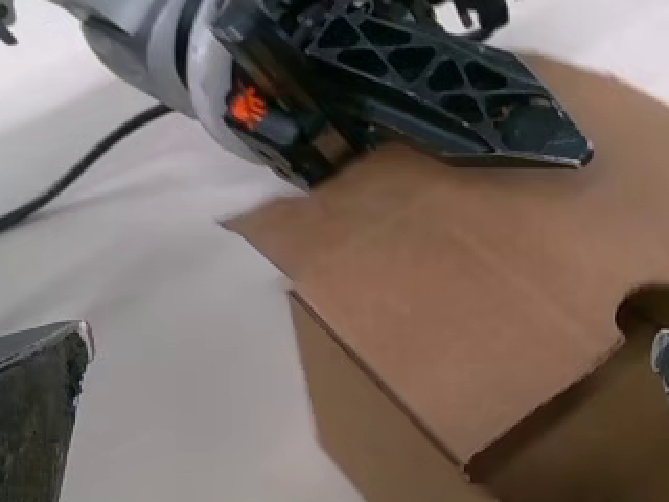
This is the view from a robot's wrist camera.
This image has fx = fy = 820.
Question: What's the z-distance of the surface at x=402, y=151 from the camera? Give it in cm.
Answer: 20.6 cm

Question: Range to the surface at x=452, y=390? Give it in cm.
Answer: 15.0 cm

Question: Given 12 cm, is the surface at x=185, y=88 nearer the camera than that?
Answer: no

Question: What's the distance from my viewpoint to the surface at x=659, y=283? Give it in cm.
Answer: 15.8 cm

